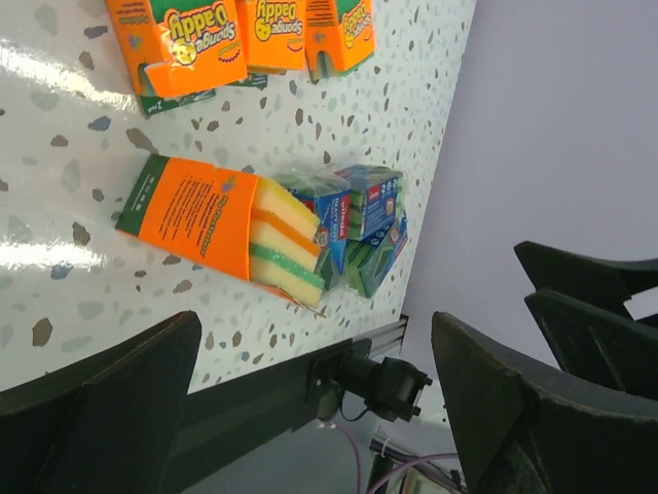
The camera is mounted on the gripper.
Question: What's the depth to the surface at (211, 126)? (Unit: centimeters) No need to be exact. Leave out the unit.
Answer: 35

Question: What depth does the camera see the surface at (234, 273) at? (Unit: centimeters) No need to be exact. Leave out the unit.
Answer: 24

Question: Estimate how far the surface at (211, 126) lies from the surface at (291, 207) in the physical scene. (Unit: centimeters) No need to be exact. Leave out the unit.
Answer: 14

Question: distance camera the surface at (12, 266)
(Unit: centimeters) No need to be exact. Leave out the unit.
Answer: 25

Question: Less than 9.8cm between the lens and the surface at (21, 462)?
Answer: Yes.

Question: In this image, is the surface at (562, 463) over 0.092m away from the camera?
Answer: No.

